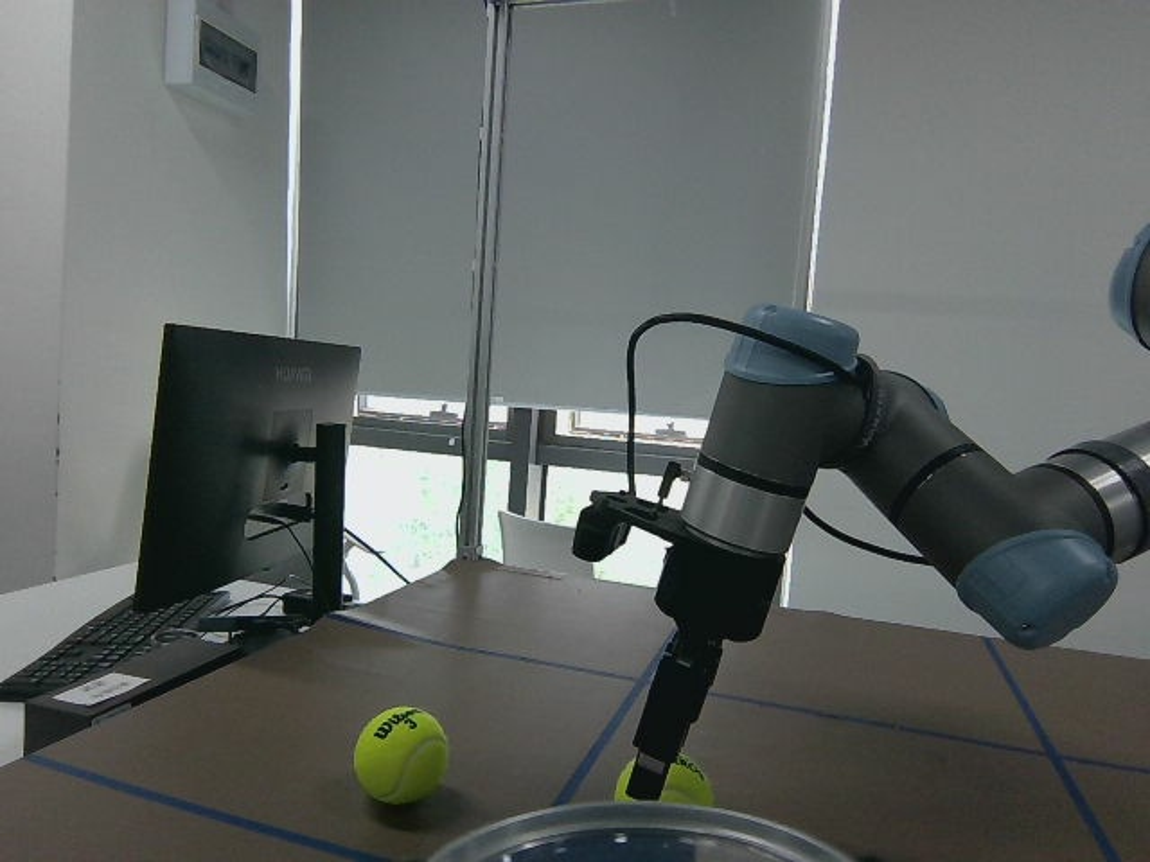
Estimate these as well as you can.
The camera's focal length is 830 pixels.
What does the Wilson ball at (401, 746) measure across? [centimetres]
6.7 centimetres
